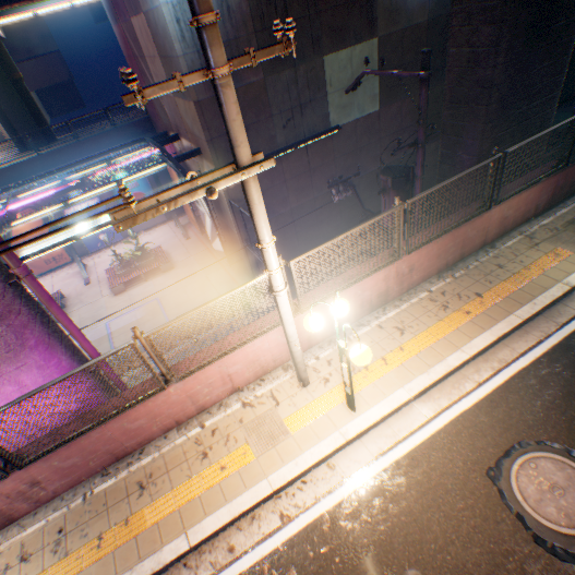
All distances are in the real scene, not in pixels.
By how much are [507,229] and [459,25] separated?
4.81 meters

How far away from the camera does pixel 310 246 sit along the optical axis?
20.6 m

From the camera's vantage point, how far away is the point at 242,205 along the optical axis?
17.2 m

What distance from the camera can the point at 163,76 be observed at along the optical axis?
53.5 ft

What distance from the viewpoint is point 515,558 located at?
13.9 feet

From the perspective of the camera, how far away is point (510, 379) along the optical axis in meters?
6.07

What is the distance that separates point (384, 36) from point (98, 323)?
67.2 feet

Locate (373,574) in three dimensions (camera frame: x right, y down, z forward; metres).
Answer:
(1.10, 3.69, 4.33)

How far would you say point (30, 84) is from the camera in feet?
116

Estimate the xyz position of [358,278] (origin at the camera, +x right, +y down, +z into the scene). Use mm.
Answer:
(1354, -146, 6786)

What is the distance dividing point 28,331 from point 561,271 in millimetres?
10374

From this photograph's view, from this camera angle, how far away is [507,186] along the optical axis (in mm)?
7751

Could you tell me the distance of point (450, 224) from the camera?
7812mm

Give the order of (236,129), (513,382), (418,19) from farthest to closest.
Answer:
(418,19) > (513,382) > (236,129)

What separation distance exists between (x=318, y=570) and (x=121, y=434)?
12.0 feet

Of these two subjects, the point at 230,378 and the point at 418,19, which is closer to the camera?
the point at 230,378

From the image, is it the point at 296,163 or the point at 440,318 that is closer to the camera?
the point at 440,318

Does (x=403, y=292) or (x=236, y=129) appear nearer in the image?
(x=236, y=129)

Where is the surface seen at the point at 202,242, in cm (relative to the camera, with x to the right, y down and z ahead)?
(-592, -302, 2415)

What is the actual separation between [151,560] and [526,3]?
1242 cm

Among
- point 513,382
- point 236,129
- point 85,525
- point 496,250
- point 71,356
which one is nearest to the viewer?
point 236,129

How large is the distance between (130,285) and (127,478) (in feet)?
58.9

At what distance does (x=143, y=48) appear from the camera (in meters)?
17.1
